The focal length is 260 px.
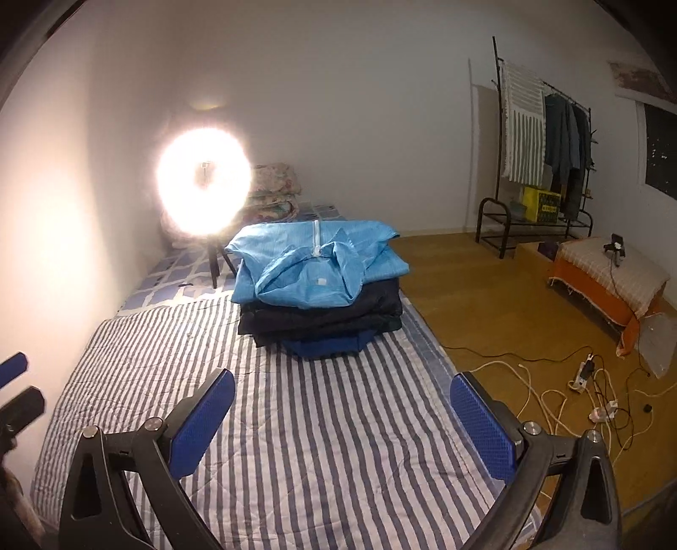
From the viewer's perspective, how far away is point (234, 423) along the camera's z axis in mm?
390

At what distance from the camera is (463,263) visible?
62.18 inches

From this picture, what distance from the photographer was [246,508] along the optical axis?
10.48 inches

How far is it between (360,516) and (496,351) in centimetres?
92.4

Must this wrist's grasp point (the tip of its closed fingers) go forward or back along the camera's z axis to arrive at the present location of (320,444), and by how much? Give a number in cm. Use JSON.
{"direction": "forward", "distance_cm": 23.8}

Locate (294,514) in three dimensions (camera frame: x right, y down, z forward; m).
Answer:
(-0.064, 0.311, 0.268)

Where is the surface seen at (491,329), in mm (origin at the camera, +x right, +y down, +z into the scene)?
(698, 164, 1057)

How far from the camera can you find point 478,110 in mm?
1536

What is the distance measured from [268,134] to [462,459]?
179.0 centimetres

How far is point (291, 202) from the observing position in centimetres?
131.3

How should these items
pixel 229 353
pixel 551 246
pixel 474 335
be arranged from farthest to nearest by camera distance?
pixel 551 246
pixel 474 335
pixel 229 353

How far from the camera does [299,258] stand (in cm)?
48.5

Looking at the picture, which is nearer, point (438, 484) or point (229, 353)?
point (438, 484)

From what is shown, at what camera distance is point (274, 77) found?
47.06 inches

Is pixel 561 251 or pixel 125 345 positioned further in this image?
pixel 561 251

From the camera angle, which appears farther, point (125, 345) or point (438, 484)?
point (125, 345)

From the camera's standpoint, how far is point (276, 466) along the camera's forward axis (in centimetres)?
33.2

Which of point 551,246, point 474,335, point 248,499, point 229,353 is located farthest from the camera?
point 551,246

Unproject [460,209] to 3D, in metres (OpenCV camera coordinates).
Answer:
(1.029, -0.719, 1.998)

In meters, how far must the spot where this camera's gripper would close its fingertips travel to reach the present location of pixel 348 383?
0.362

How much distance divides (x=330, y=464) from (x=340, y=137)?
1750mm

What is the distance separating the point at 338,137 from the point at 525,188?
5.618 feet

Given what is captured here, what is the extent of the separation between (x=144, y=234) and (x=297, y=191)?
834 mm

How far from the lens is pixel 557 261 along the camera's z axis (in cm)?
125.0

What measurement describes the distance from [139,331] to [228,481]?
1.707 ft

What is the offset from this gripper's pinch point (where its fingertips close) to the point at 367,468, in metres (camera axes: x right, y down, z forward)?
(0.041, 0.228, 0.203)

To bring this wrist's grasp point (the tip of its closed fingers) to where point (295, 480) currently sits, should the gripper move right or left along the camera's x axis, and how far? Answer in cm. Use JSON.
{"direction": "left", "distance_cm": 6.7}
